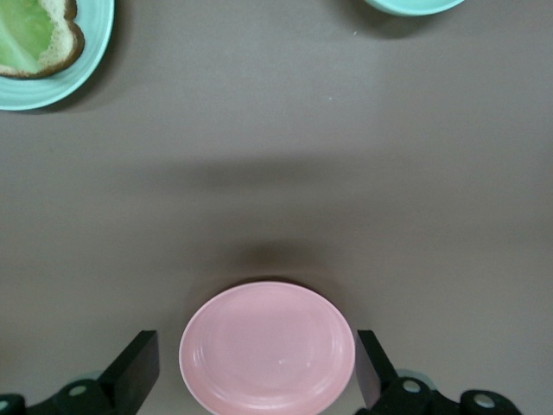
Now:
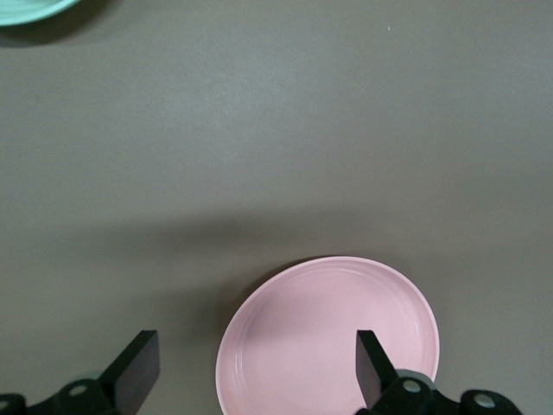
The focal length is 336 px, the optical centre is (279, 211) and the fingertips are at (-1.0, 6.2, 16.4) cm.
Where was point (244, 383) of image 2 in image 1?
[203, 361]
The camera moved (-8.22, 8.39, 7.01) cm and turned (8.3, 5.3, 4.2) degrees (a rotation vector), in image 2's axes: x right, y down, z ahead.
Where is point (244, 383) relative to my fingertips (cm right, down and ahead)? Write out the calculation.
Match in image 1: (203, 361)
Lens distortion: small
Without the rotation = (203, 361) rotated by (-8.3, -5.3, -4.2) degrees = (176, 436)
Shift in x = 176 - 244 = -68 px
Pixels from centre = 176 - 279 = -103 px
Depth = (focal length × move right - pixels from centre × move ahead) / shift = (336 × (-8.22) - (-103) × 7.01) / (-68) = (-2761.92 - (-722.03)) / (-68) = -2039.89 / (-68) = 30.0 cm
Right of the camera ≈ -3.2 cm
Down from the camera ≈ 15.5 cm
From the fingertips = (right, down, depth) - fingertips = (-3.2, 15.5, 30.0) - (-1.0, 6.2, 16.4) = (-2.2, 9.3, 13.6) cm
Between the fingers? no
